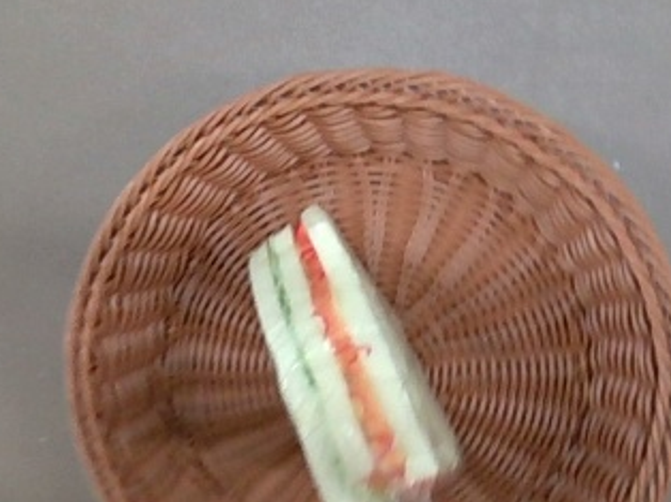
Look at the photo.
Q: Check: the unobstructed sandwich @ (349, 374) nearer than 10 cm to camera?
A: no
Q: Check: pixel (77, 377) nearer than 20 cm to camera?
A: no
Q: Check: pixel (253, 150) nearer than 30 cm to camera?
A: no
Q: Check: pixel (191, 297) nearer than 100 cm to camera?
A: yes
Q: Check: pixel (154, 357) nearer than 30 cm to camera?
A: no
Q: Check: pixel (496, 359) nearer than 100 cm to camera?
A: yes
